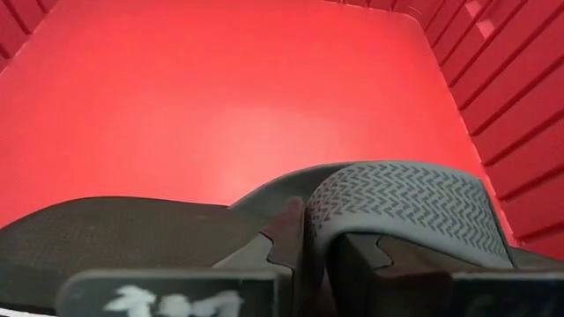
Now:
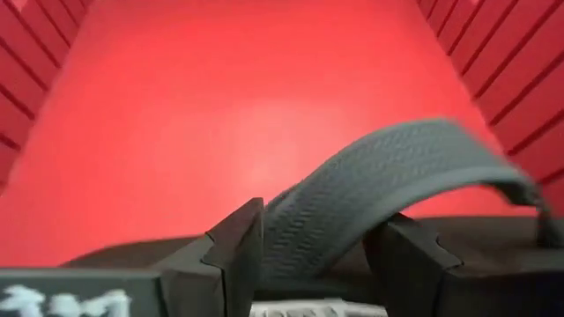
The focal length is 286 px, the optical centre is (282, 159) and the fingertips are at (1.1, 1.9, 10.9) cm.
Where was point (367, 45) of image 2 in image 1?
[369, 64]
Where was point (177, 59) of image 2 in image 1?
[166, 47]
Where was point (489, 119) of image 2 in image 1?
[485, 159]
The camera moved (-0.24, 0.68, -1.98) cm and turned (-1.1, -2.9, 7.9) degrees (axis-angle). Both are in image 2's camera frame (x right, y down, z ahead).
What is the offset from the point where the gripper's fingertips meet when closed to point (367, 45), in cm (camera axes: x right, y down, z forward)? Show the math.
Match in image 1: (369, 64)
Lens distortion: small
Without the rotation = (369, 64) rotated by (1.1, 2.9, -7.9) degrees = (371, 44)
Shift in x = 371 − 367 = 4 px, too small to triangulate
Depth by eye ≈ 29.4 cm
Right of the camera = (x − centre x) × depth ÷ focal length = (367 − 282) × 29.4 ÷ 286 = 8.7 cm
Down from the camera = (y − centre y) × depth ÷ focal length = (45 − 159) × 29.4 ÷ 286 = -11.7 cm
Offset = (right, down, depth) − fingertips = (8.7, -11.7, 29.4) − (1.1, 1.9, 10.9) = (7.6, -13.6, 18.5) cm
Between the fingers? no
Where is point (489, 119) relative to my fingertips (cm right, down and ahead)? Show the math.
Match in image 1: (485, 159)
Lens distortion: small
Without the rotation = (485, 159) rotated by (1.1, 2.9, -7.9) degrees = (505, 123)
Shift in x = 505 − 489 = 16 px
Pixels from centre = 505 − 282 = 223 px
Depth = (focal length × move right − pixels from centre × move ahead) ÷ shift = (286 × (-0.24) − 223 × (-1.98)) ÷ 16 = (-68.64 − (-441.54)) ÷ 16 = 372.9 ÷ 16 = 23.3 cm
Right of the camera ≈ 17.1 cm
Down from the camera ≈ -3.3 cm
Offset = (right, down, depth) − fingertips = (17.1, -3.3, 23.3) − (1.1, 1.9, 10.9) = (16.0, -5.2, 12.4) cm
Between the fingers? no
